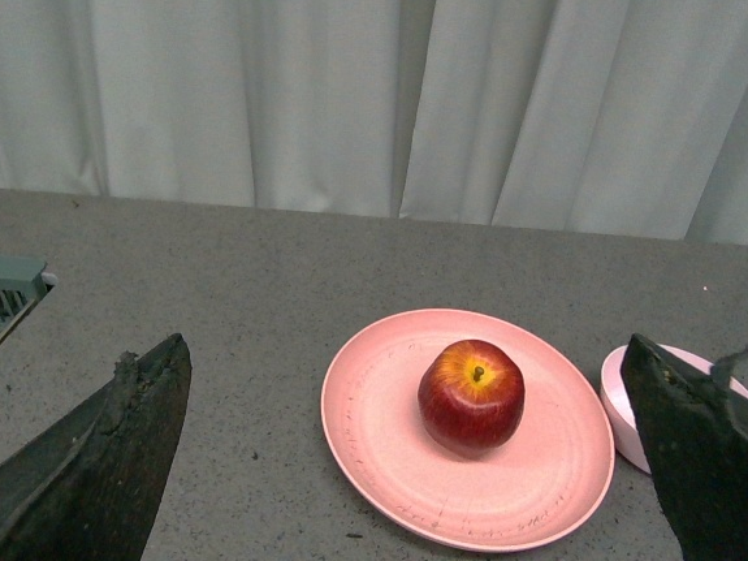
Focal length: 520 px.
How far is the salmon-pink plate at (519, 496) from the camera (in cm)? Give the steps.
Physical span ~ 22.5 cm
Edge pixels: (323, 382), (610, 477)
Span in pixels = sqrt((610 - 323)**2 + (477 - 382)**2) = 302 px
Depth = focal length * physical span / span in pixels = 520 * 22.5 / 302 = 38.7 cm
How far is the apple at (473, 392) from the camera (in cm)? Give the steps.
Physical span ~ 8.4 cm
Edge pixels: (447, 446), (497, 346)
Span in pixels = sqrt((497 - 447)**2 + (446 - 346)**2) = 112 px
Depth = focal length * physical span / span in pixels = 520 * 8.4 / 112 = 39.0 cm
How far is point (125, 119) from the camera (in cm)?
68.3
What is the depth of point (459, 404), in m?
0.368
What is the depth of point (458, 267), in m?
0.630
